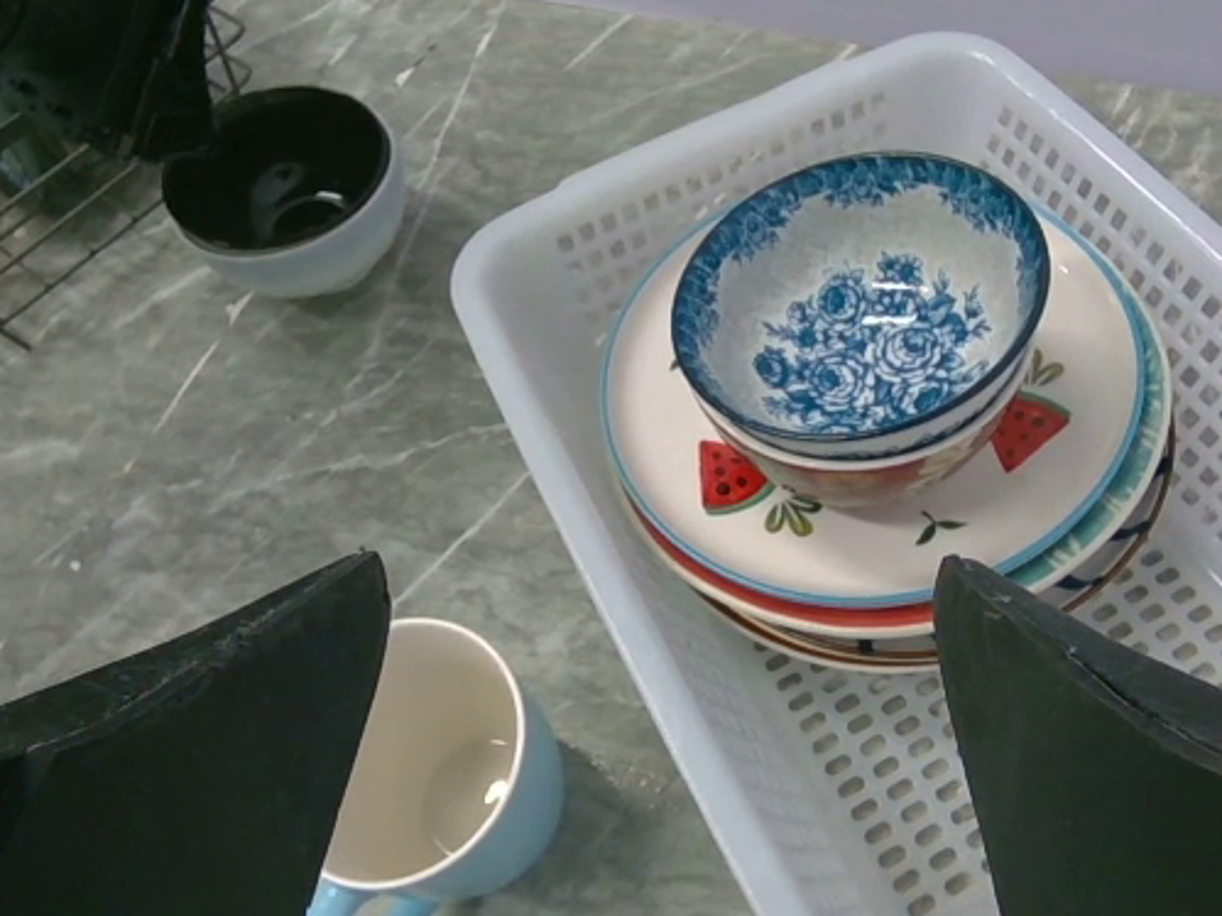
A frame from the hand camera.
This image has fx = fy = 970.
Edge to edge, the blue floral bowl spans 0.117 m.
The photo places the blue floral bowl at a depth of 0.351 m.
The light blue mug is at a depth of 0.378 m.
